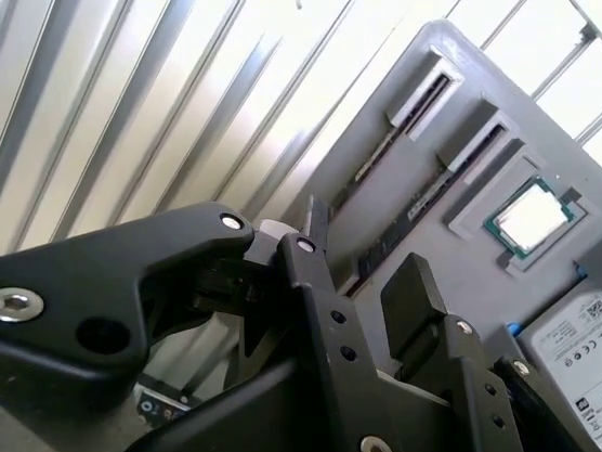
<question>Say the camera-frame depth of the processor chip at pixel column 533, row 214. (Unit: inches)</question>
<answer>It's about 9.1 inches away.</answer>
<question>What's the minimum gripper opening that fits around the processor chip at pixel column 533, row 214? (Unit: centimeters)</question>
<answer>About 3.6 centimeters across.</answer>
